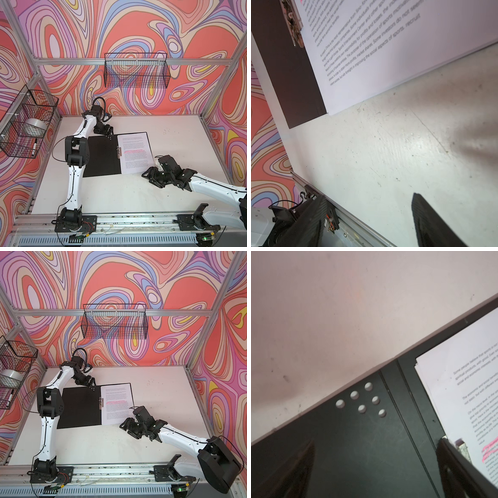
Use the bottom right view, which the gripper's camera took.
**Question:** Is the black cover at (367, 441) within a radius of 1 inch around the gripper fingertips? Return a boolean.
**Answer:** false

